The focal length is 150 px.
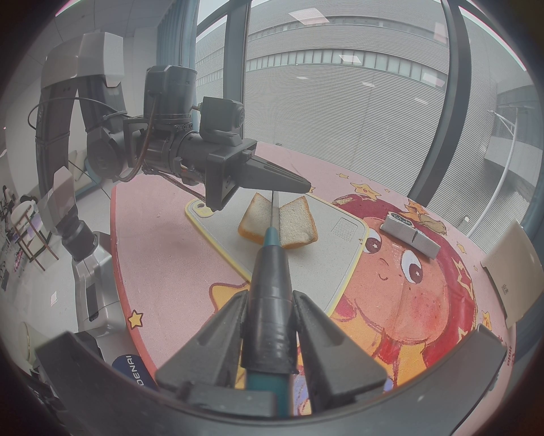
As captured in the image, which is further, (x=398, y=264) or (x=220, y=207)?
(x=398, y=264)

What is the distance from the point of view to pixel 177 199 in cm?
24.8

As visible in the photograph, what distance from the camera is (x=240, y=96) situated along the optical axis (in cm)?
105.4

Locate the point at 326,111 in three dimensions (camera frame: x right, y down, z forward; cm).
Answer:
(33.5, -64.4, 73.9)

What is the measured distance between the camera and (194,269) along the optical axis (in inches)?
5.89

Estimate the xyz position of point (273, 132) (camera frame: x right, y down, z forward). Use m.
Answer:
(0.022, -0.674, 1.075)

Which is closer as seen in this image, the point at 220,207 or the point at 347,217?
the point at 220,207

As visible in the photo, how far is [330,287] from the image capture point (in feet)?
0.464

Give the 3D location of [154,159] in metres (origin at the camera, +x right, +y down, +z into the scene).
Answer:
(-0.134, -0.067, 0.135)

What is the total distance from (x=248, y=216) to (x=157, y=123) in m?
0.155

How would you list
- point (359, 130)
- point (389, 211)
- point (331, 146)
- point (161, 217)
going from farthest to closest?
point (331, 146) > point (359, 130) > point (389, 211) > point (161, 217)

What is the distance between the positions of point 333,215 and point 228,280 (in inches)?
7.51

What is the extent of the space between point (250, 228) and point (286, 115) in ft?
3.507

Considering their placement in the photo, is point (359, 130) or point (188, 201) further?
point (359, 130)

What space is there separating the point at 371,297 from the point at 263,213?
0.167 metres

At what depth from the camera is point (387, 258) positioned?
17.7 centimetres

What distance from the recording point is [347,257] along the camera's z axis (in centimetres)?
17.2

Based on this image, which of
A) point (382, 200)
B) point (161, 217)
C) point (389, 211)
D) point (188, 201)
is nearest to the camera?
point (161, 217)

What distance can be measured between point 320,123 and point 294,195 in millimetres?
806

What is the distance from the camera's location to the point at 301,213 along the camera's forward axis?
200 millimetres

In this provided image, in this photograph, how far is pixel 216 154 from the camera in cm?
10.5

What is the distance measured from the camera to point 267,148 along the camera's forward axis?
53.5 centimetres

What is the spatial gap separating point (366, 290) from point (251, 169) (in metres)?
0.185
